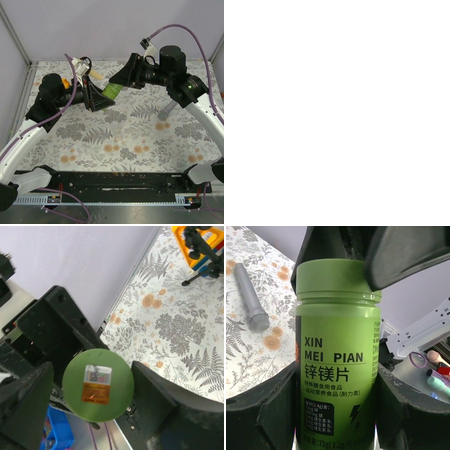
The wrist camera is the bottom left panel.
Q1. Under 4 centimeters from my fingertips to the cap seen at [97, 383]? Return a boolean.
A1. true

